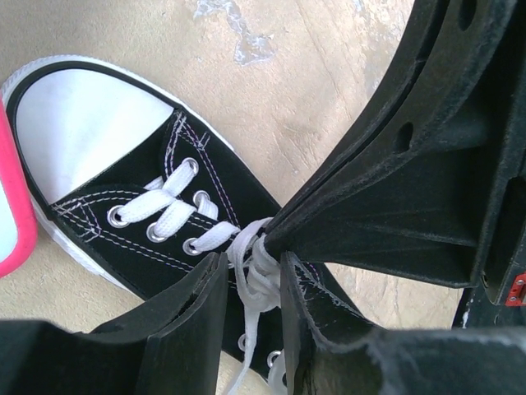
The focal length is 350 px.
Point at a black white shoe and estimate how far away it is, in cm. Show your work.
Position in the image: (149, 193)
Opposite edges: (43, 225), (187, 108)
Span in pixels = √((187 − 43)² + (225 − 108)²) = 186 px
Actual span ≈ 8.3 cm
Distance from the camera = focal length × actual span ÷ span in pixels = 350 × 8.3 ÷ 186 = 15.6 cm
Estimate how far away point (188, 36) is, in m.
0.21
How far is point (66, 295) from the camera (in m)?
0.17
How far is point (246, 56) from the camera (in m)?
0.23
